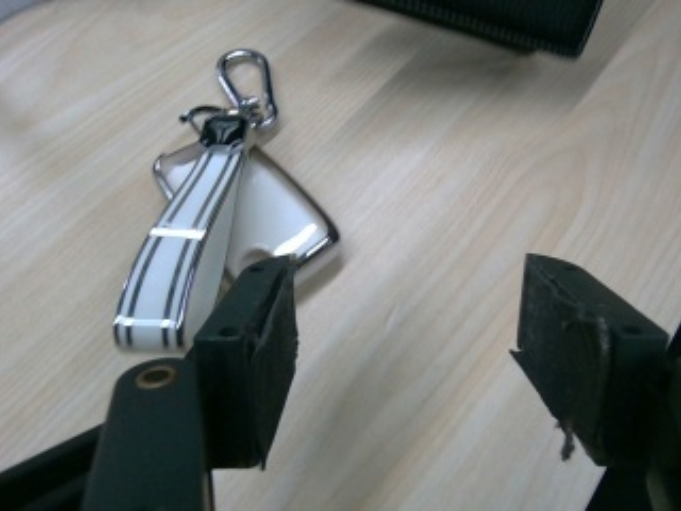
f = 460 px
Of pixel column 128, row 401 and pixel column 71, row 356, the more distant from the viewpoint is pixel column 71, row 356.
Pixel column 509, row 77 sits 7.9 in from the camera.
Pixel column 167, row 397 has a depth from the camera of 2.5 in.
